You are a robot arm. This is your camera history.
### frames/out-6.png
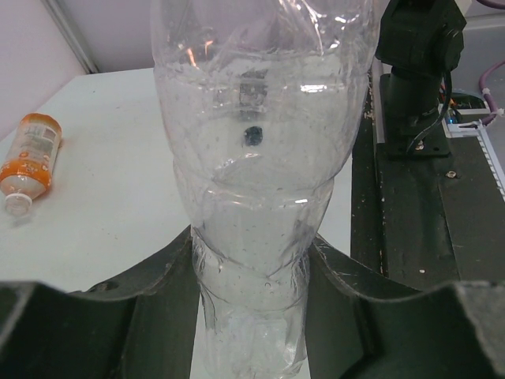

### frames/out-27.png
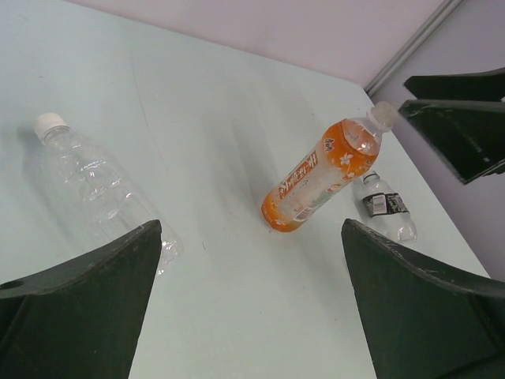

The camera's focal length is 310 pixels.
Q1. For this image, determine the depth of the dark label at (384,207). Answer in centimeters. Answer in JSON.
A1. {"value_cm": 52.8}

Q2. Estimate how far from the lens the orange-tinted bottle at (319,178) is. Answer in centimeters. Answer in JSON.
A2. {"value_cm": 35.1}

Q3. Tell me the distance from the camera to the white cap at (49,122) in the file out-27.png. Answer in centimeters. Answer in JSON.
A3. {"value_cm": 32.0}

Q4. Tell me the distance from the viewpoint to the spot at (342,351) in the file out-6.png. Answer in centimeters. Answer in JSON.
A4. {"value_cm": 7.1}

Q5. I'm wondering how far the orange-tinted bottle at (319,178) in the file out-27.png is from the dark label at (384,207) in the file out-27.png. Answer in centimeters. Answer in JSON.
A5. {"value_cm": 23.4}

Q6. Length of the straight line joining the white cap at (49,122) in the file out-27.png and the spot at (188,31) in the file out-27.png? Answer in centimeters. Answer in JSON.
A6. {"value_cm": 40.3}

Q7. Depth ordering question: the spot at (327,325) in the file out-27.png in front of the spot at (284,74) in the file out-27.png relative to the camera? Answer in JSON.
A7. {"value": true}

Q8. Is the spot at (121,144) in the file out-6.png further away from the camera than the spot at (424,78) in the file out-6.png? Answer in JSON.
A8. {"value": true}

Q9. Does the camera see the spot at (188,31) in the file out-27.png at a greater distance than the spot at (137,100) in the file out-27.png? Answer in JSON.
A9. {"value": true}

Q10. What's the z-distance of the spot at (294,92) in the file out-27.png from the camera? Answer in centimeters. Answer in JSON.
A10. {"value_cm": 69.8}

